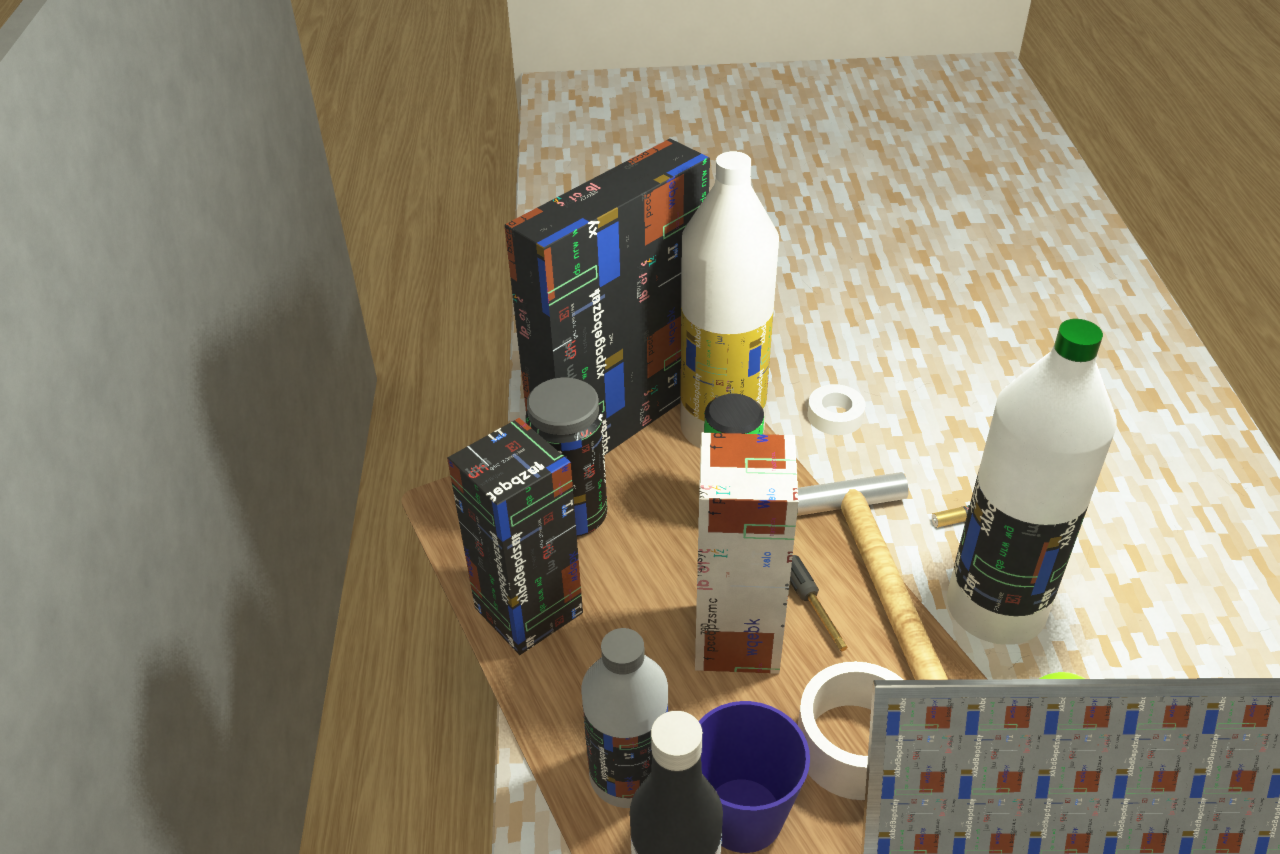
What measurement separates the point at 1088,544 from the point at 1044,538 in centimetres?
20.5

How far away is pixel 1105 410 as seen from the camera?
2.790 feet

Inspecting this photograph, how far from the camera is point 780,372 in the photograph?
127.6cm

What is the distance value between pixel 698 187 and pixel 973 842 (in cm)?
60.5

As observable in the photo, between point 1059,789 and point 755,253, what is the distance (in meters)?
0.50

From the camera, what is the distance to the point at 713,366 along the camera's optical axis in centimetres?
110.5

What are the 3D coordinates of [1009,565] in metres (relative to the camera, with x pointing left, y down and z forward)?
(-0.299, 0.112, 0.940)

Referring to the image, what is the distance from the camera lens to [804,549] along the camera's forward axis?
1.09m

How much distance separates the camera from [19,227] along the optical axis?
2.884 ft

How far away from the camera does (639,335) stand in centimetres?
112.2

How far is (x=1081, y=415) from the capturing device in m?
0.84

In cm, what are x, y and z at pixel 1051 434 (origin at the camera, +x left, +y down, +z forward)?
(-30.0, 0.5, 84.6)

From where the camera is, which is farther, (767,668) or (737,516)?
(767,668)

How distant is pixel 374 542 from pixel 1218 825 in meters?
1.43

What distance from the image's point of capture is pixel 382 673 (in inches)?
68.69

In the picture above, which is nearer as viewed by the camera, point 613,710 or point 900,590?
point 613,710

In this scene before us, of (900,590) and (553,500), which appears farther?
(900,590)
